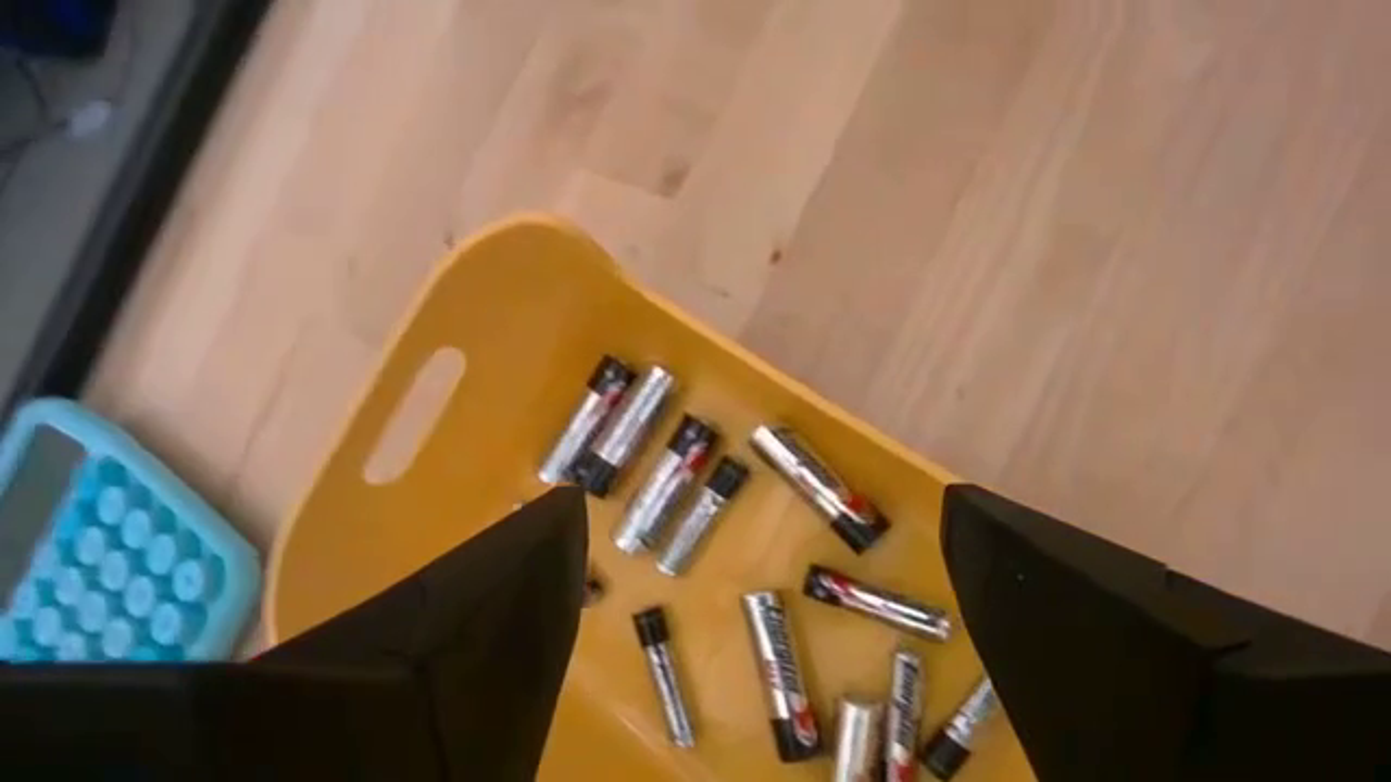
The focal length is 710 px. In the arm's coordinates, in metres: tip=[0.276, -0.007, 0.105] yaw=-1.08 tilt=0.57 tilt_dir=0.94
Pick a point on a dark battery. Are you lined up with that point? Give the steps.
Dark battery: at (829, 585)
Spot straight below the gripper: (828, 518)
Offset right in the picture ≈ -0.001 m
Offset up in the picture ≈ -0.019 m
Picture right, in the arm's axes = (cos(yaw), sin(yaw)) = (cos(-1.08), sin(-1.08)) = (0.471, -0.882)
Picture up, in the arm's axes = (-sin(yaw), cos(yaw)) = (0.882, 0.471)
Move = offset right × picture right + offset up × picture up = -0.001 × (0.471, -0.882) + (-0.019) × (0.882, 0.471) = (-0.017, -0.008) m
Goal = tip + move = (0.276, -0.007) + (-0.017, -0.008) = (0.259, -0.015) m
Distance to move = √((-0.017)² + (-0.008)²) = 0.019 m
Lined up (within 0.02 m)? 0.019 < 0.02, so yes
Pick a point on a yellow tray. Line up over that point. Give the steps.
Yellow tray: at (533, 303)
Spot straight below the gripper: (828, 518)
Offset right in the picture ≈ -0.078 m
Offset up in the picture ≈ 0.060 m
Picture right, in the arm's axes = (cos(yaw), sin(yaw)) = (cos(-1.08), sin(-1.08)) = (0.471, -0.882)
Picture up, in the arm's axes = (-sin(yaw), cos(yaw)) = (0.882, 0.471)
Move = offset right × picture right + offset up × picture up = -0.078 × (0.471, -0.882) + 0.060 × (0.882, 0.471) = (0.016, 0.097) m
Goal = tip + move = (0.276, -0.007) + (0.016, 0.097) = (0.292, 0.090) m
Distance to move = √(0.016² + 0.097²) = 0.098 m
Lined up before the move (within 0.02 m)? 0.098 ≥ 0.02, so no
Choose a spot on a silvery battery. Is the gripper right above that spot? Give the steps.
Silvery battery: at (611, 379)
Spot straight below the gripper: (828, 518)
Offset right in the picture ≈ -0.066 m
Offset up in the picture ≈ 0.043 m
Picture right, in the arm's axes = (cos(yaw), sin(yaw)) = (cos(-1.08), sin(-1.08)) = (0.471, -0.882)
Picture up, in the arm's axes = (-sin(yaw), cos(yaw)) = (0.882, 0.471)
Move = offset right × picture right + offset up × picture up = -0.066 × (0.471, -0.882) + 0.043 × (0.882, 0.471) = (0.007, 0.078) m
Goal = tip + move = (0.276, -0.007) + (0.007, 0.078) = (0.283, 0.071) m
Distance to move = √(0.007² + 0.078²) = 0.078 m
Lined up (within 0.02 m)? 0.078 ≥ 0.02, so no
